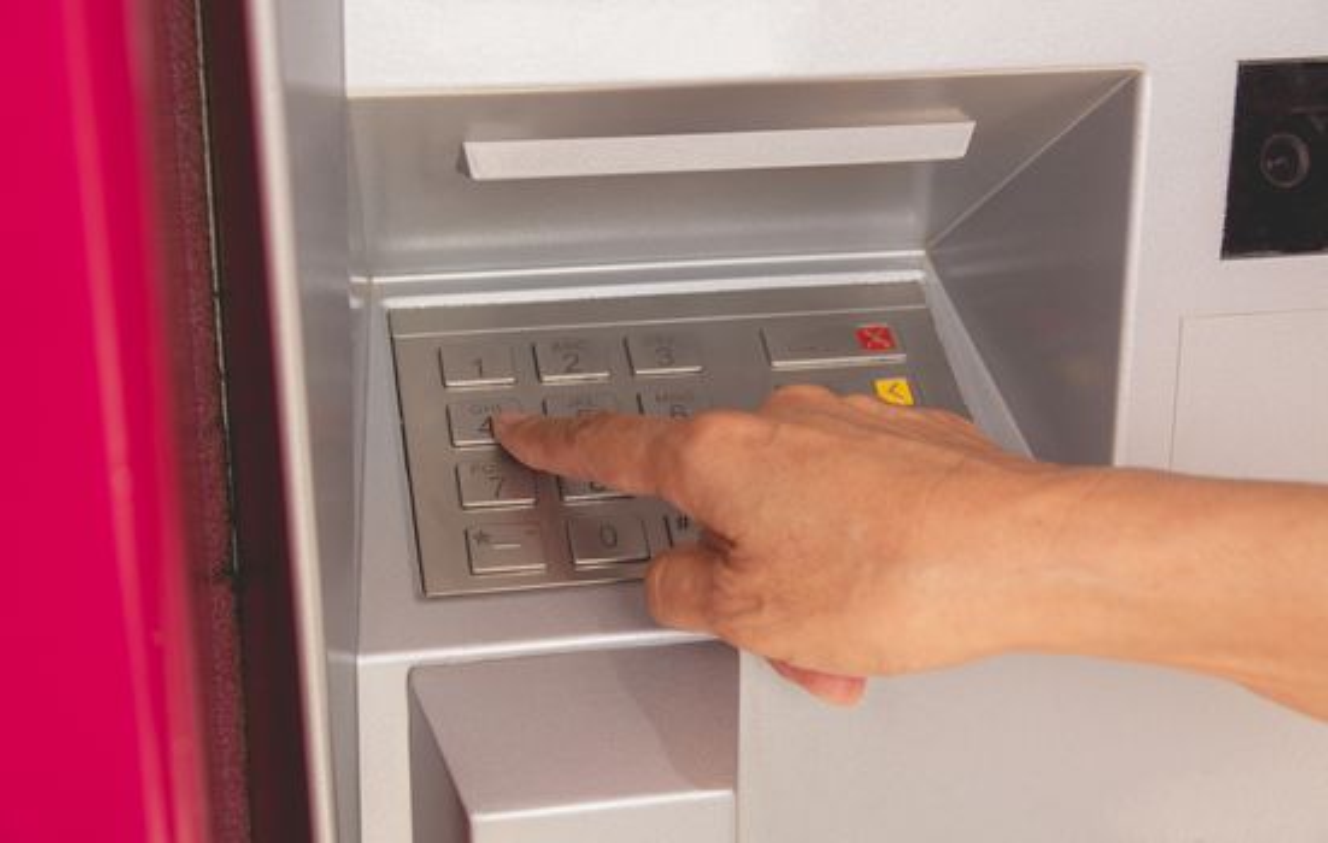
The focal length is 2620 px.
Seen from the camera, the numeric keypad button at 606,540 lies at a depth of 75.7 cm.
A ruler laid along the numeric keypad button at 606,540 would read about 2.3 cm.
